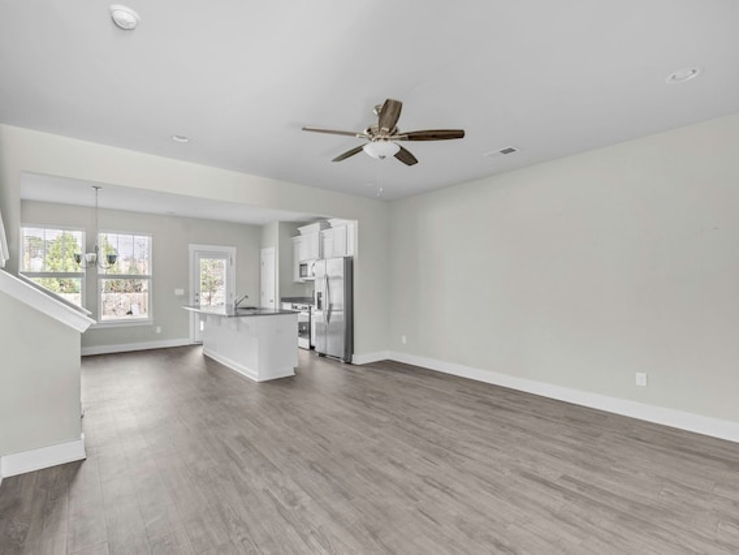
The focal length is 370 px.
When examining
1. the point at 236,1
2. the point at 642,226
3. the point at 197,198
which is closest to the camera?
the point at 236,1

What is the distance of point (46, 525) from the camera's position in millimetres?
2031

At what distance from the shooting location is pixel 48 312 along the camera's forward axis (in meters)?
2.69

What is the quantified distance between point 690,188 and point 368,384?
13.0 feet

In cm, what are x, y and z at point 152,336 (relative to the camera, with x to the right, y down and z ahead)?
(-433, 119, 735)

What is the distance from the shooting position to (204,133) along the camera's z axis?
3546 mm

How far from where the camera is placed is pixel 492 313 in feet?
16.4

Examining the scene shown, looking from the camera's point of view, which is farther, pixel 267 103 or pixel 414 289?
pixel 414 289

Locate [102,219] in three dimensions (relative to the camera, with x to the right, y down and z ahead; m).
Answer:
(-4.94, -1.06, 6.78)

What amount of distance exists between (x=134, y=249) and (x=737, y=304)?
879 centimetres

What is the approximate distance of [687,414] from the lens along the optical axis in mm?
3459

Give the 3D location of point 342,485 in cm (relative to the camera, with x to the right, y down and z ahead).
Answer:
(-18, 138, 246)

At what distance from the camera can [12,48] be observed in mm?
2255

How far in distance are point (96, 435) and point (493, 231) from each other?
4851 mm

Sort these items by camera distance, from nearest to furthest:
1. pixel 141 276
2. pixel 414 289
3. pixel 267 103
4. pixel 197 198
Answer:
1. pixel 267 103
2. pixel 197 198
3. pixel 414 289
4. pixel 141 276

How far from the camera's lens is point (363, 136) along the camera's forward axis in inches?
108

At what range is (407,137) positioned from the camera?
2.75m

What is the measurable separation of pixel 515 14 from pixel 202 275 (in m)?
7.59

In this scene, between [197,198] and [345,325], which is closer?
[197,198]

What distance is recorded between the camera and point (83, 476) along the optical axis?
255 centimetres

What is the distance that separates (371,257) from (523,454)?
3969 millimetres

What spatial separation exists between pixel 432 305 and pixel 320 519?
3991mm

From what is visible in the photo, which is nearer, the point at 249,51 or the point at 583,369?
the point at 249,51
